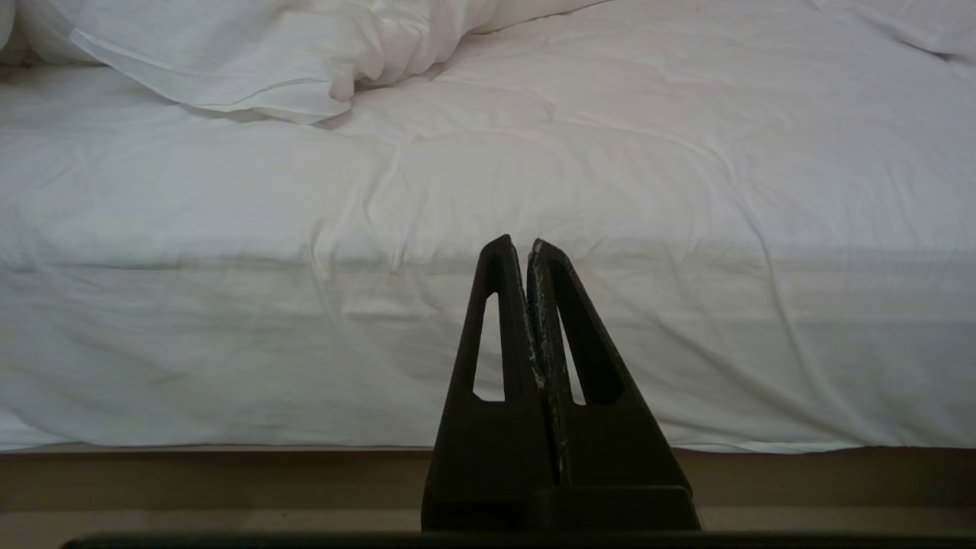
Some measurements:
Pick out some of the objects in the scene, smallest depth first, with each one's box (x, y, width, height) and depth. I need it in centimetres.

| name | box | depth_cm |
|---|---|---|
| white bed | [0, 0, 976, 453] | 40.3 |
| white pillow | [71, 0, 427, 124] | 49.8 |

